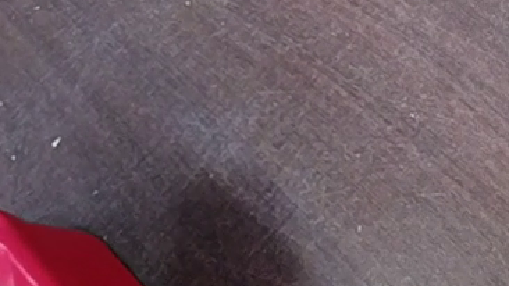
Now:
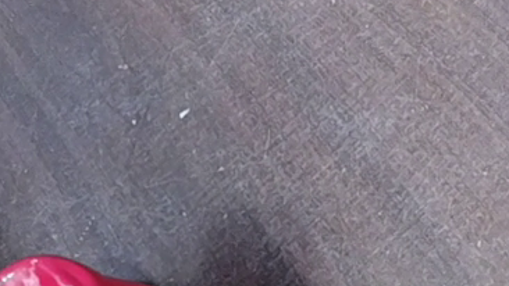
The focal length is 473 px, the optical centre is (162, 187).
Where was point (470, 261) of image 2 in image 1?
[352, 248]
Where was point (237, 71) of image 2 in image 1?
[100, 92]
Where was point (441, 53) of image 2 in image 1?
[301, 38]
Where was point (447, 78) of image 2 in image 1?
[309, 63]
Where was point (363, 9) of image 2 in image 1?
[218, 6]
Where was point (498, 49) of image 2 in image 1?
[363, 23]
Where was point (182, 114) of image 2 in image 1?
[55, 143]
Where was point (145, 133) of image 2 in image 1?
[24, 168]
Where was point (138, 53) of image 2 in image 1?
[10, 88]
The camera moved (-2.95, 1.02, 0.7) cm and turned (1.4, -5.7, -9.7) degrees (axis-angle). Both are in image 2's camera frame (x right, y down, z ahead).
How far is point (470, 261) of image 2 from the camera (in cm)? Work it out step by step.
Same point in image 1: (352, 248)
Lens distortion: too large to triangulate
Estimated depth ≈ 13.1 cm
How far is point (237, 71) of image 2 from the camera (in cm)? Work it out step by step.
Same point in image 1: (100, 92)
Lens distortion: small
Corrected for the turn = (100, 92) rotated by (-1.4, 5.7, 9.7) degrees = (163, 99)
Shift in x = 163 - 237 = -74 px
Pixels from centre = 163 - 162 = 1 px
Depth = (focal length · move right - pixels from centre · move ahead) / shift = (473 · (-2.95) - 1 · 0.7) / (-74) = (-1395.35 - 0.7) / (-74) = -1396.05 / (-74) = 18.9 cm
